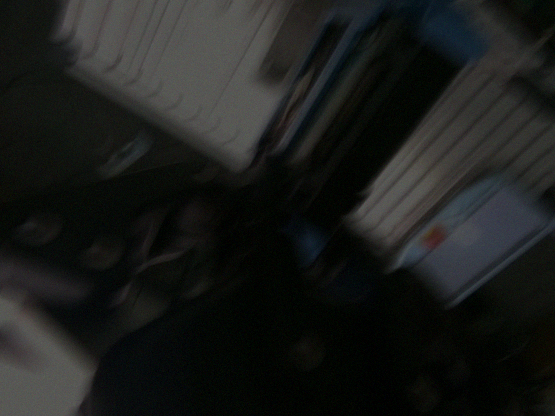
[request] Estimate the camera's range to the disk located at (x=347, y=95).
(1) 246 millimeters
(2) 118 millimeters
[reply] 2
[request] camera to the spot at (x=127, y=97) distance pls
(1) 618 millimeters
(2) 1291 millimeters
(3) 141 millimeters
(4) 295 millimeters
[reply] 1
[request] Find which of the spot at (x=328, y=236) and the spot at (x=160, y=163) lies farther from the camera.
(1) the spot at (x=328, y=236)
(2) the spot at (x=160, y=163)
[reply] 1
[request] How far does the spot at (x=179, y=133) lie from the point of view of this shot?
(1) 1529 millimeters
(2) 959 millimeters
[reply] 1
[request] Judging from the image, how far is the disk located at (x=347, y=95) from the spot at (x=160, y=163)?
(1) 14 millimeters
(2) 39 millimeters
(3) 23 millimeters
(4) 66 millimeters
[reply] 4
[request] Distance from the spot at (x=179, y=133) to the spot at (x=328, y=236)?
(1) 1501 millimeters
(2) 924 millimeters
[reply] 1
